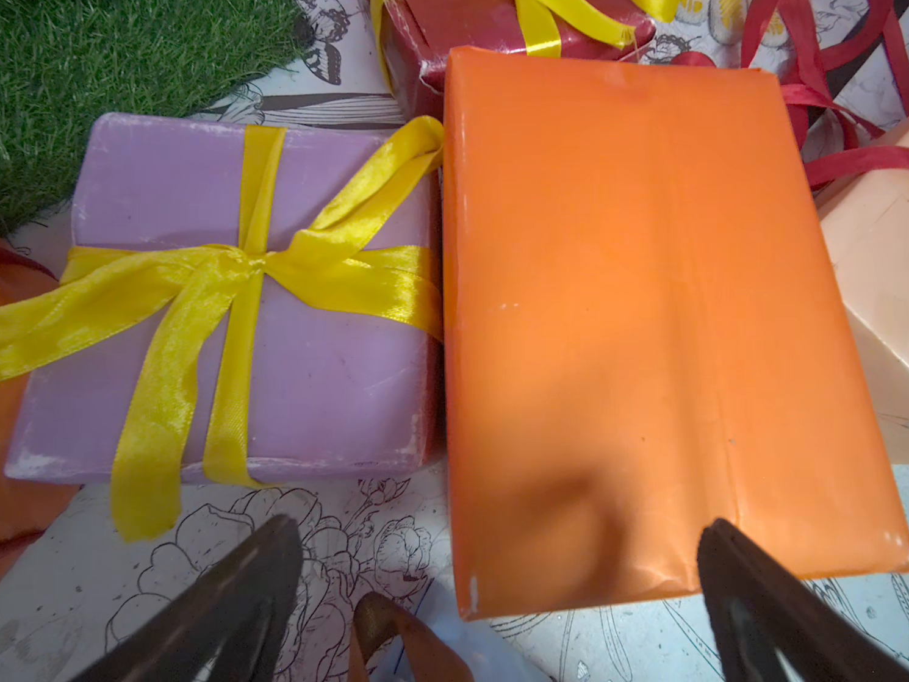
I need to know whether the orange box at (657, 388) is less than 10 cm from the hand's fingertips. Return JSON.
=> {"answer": true}
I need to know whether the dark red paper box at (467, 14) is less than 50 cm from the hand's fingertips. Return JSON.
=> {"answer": true}
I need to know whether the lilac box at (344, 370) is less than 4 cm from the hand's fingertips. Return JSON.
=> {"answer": false}
